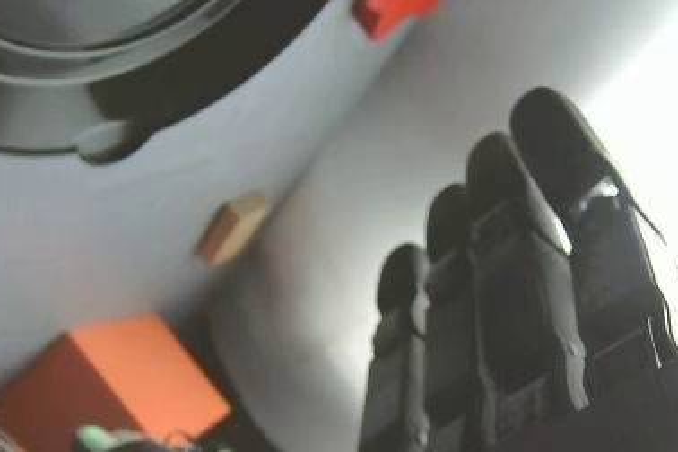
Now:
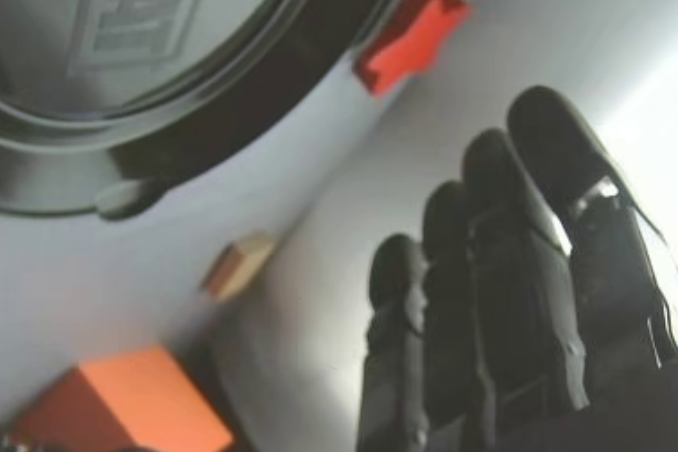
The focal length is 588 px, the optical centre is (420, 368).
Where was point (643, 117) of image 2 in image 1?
[657, 66]
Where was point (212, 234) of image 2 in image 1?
[205, 191]
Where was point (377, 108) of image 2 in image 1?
[377, 56]
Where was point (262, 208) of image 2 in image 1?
[257, 167]
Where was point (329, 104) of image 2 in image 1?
[326, 49]
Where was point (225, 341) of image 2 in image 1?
[221, 312]
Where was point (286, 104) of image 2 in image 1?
[280, 40]
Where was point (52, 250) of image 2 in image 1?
[34, 202]
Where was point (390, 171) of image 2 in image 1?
[390, 128]
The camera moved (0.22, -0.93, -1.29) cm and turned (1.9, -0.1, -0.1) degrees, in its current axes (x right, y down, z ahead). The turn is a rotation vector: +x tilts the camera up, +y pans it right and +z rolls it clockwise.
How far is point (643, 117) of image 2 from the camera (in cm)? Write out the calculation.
Same point in image 1: (657, 66)
Lens distortion: small
Without the rotation = (657, 66) rotated by (-1.9, 0.1, 0.1) degrees = (655, 90)
Disparity in y = 90 − 117 = -27 px
Pixels from centre = 90 − 368 = -278 px
Depth = (focal length × move down − pixels from centre × move ahead) / disparity = (588 × (-0.93) − (-278) × (-1.29)) / (-27) = (-546.84 − 358.62) / (-27) = -905.46 / (-27) = 33.5 cm
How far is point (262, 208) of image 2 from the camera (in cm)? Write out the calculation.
Same point in image 1: (257, 167)
Lens distortion: small
Without the rotation = (257, 167) rotated by (-1.9, 0.1, 0.1) degrees = (260, 188)
Disparity in y = 188 − 208 = -20 px
Pixels from centre = 188 − 368 = -180 px
Depth = (focal length × move down − pixels from centre × move ahead) / disparity = (588 × (-0.93) − (-180) × (-1.29)) / (-20) = (-546.84 − 232.2) / (-20) = -779.04 / (-20) = 39.0 cm
